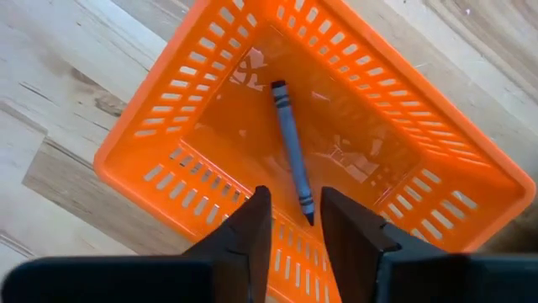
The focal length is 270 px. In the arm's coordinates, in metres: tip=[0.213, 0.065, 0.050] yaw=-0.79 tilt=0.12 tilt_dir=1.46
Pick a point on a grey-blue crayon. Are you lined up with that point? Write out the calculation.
Grey-blue crayon: at (289, 144)
Spot straight below the gripper: (299, 158)
Offset right in the picture ≈ -0.006 m
Offset up in the picture ≈ 0.008 m
Picture right, in the arm's axes = (cos(yaw), sin(yaw)) = (cos(-0.79), sin(-0.79)) = (0.704, -0.710)
Picture up, in the arm's axes = (-sin(yaw), cos(yaw)) = (0.710, 0.704)
Move = offset right * picture right + offset up * picture up = -0.006 * (0.704, -0.710) + 0.008 * (0.710, 0.704) = (0.001, 0.010) m
New position = tip + move = (0.213, 0.065) + (0.001, 0.010) = (0.214, 0.075) m
Length of the move = sqrt(0.001^2 + 0.010^2) = 0.010 m
Lined up (within 0.02 m)? 0.010 < 0.02, so yes
